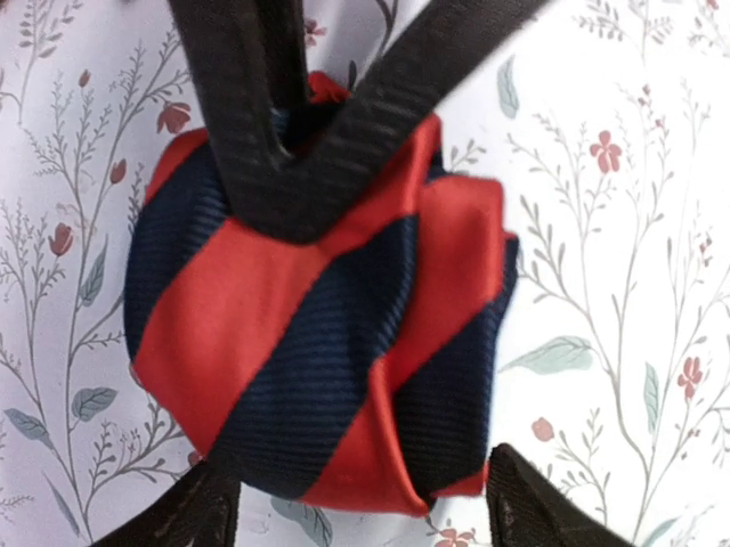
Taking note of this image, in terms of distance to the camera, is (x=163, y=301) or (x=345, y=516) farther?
(x=345, y=516)

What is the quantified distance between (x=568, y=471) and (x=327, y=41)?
15.6cm

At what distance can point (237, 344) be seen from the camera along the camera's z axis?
0.200ft

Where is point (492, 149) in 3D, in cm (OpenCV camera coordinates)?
(3.8, -3.4, 10.5)

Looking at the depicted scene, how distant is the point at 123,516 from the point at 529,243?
0.534 ft

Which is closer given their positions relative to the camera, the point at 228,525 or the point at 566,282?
the point at 228,525

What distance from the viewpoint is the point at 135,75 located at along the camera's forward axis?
10.4cm

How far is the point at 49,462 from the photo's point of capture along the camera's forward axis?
100mm

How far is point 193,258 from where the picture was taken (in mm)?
63

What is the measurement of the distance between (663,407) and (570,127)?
103 mm

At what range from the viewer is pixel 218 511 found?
0.079 meters

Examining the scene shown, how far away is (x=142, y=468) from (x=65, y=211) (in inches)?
3.47

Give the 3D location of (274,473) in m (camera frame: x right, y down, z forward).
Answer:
(-0.016, 0.037, 0.062)

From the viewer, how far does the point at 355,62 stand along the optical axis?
0.344 feet

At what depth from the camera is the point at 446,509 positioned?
0.102 m

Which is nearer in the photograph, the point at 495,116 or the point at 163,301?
the point at 163,301

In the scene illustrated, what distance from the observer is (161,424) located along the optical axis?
0.333 ft

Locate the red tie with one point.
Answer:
(319, 331)
